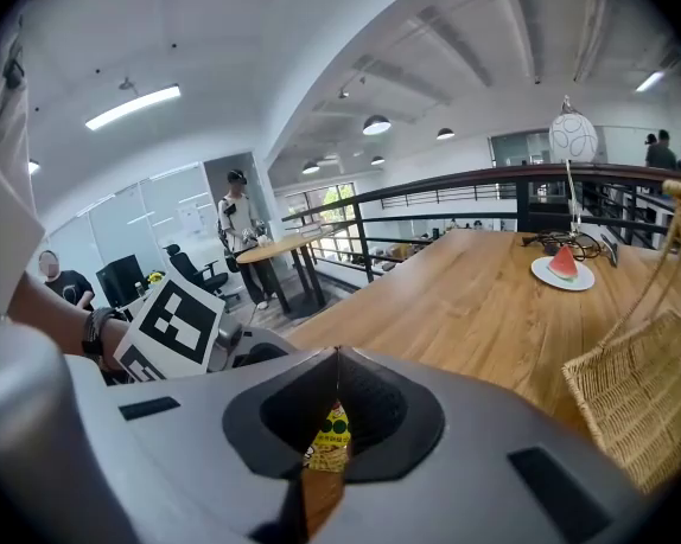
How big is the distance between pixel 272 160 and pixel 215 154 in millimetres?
1030

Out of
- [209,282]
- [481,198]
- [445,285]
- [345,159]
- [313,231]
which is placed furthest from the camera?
[345,159]

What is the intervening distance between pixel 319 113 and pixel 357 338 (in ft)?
17.090

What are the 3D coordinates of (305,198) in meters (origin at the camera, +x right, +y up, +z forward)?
(-1.319, 2.767, 6.369)

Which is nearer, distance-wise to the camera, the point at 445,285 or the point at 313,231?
the point at 445,285

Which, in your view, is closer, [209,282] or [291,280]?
[209,282]

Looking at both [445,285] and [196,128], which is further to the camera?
[196,128]

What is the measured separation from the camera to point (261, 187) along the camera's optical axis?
2.880 metres

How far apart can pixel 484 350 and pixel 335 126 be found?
6.429m

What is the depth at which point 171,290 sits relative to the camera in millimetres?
110

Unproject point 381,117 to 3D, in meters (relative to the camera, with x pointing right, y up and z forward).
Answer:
(0.719, 2.640, 2.442)

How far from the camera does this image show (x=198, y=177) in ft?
7.407

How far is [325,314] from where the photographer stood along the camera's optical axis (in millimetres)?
394

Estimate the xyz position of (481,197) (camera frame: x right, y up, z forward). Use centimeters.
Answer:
(474.5, 244.2, 485.3)

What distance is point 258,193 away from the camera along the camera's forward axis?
303.9 centimetres

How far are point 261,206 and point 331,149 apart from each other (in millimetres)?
4243

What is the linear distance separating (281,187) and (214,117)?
11.290ft

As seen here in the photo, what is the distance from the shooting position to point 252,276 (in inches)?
85.91

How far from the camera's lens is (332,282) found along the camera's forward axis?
2.376m

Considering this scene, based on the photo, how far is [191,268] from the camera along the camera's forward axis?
220.5 cm

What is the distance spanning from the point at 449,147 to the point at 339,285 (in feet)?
20.588

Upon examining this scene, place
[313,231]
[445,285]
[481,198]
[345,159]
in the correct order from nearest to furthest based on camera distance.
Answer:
[445,285]
[313,231]
[481,198]
[345,159]

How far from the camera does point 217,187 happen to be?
2.575m
